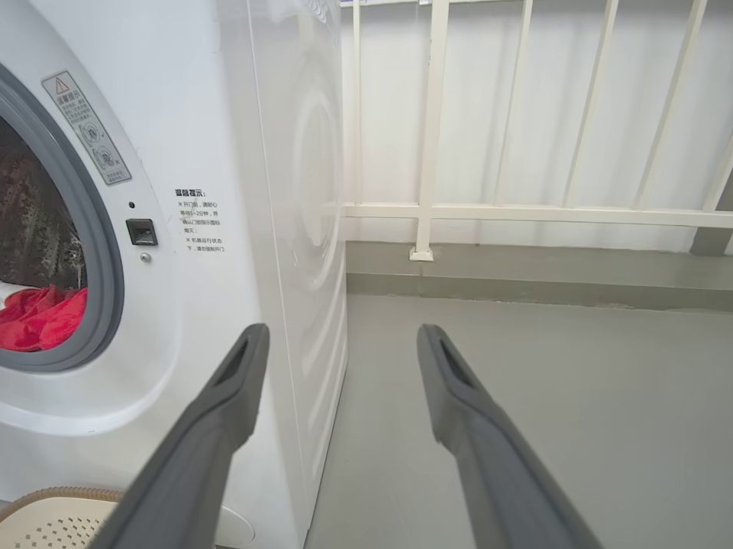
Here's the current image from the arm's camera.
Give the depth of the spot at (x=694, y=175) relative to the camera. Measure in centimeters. Roughly 103.5 centimeters.
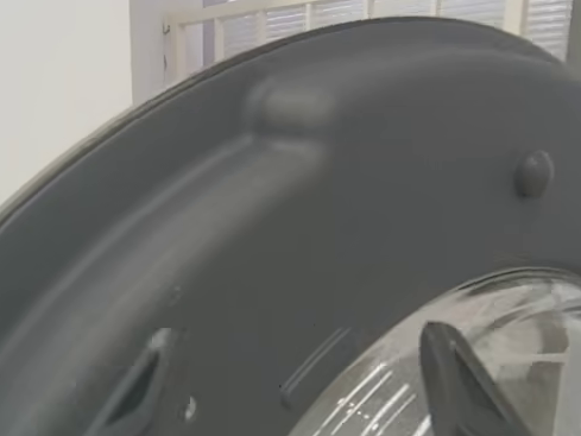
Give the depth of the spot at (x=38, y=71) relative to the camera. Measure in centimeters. Roughly 132.1 centimeters.
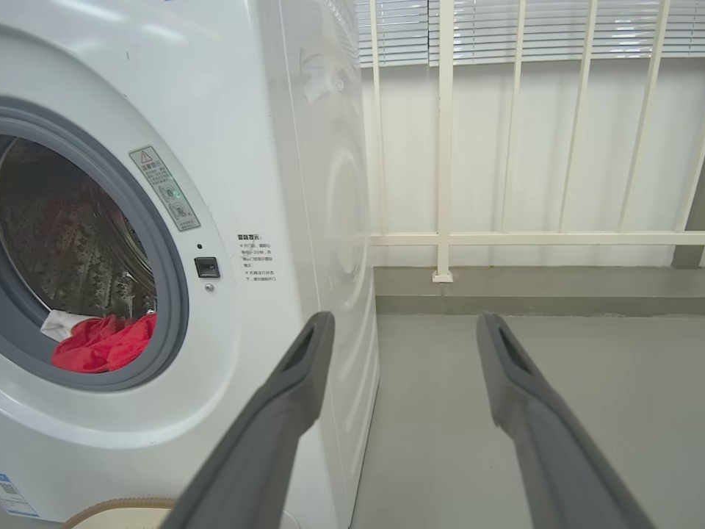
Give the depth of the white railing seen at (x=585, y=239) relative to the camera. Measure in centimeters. Roughly 101.5 centimeters.
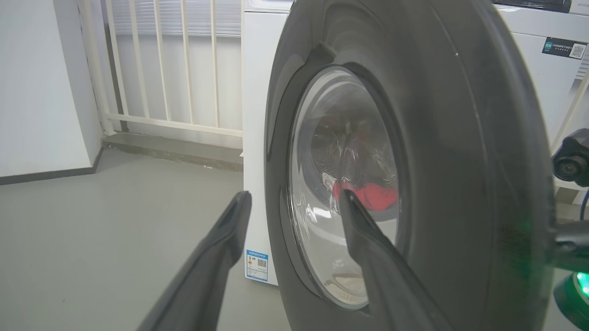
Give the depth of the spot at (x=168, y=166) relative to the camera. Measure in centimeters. Roughly 126.4 centimeters.
